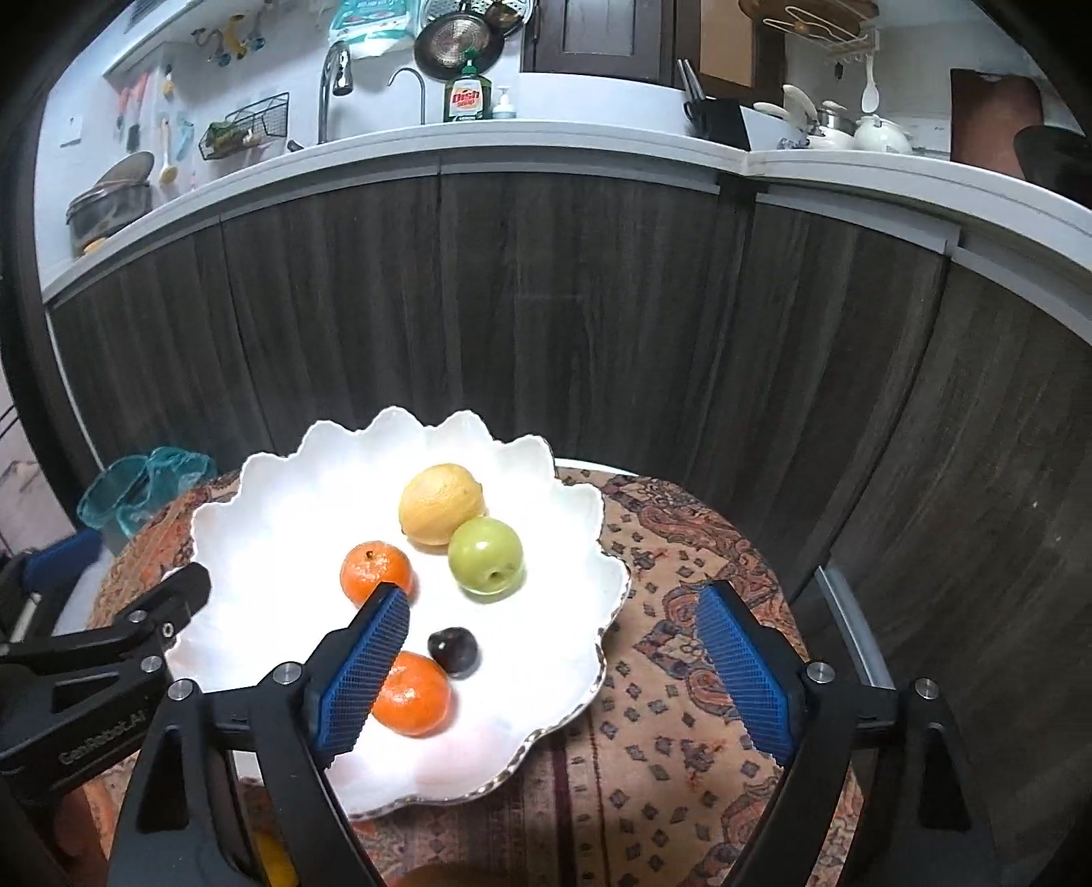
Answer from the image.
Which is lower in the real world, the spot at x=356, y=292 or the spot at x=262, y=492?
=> the spot at x=262, y=492
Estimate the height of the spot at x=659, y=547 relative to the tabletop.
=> about 0.0 centimetres
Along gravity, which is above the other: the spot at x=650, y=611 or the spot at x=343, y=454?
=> the spot at x=343, y=454
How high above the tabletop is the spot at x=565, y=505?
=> about 5.2 centimetres
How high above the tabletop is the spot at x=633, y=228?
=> about 18.6 centimetres
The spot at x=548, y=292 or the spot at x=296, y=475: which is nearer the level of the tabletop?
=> the spot at x=296, y=475
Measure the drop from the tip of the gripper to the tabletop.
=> about 12.7 centimetres
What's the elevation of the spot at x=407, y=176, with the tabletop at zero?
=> about 26.5 centimetres
